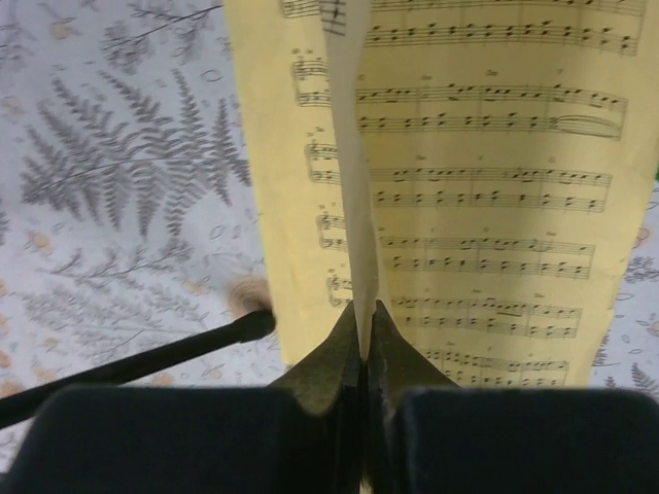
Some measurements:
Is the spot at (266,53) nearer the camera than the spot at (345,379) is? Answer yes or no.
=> No.
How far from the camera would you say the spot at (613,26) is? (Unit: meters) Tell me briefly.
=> Maybe 0.179 meters.
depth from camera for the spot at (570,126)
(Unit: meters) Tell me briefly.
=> It's about 0.204 meters away.
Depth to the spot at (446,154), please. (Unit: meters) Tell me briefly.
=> Looks like 0.228 meters.
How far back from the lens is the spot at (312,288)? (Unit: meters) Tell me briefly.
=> The depth is 0.285 meters.
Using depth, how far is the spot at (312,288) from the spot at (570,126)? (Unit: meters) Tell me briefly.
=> About 0.172 meters apart.
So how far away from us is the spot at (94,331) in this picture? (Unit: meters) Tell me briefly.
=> Looks like 0.346 meters.
